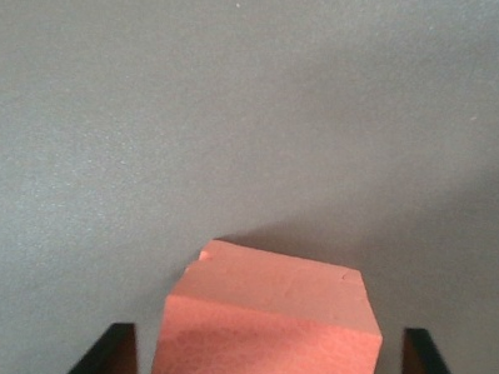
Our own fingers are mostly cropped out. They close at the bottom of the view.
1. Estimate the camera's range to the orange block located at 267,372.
Roughly 12.8 cm
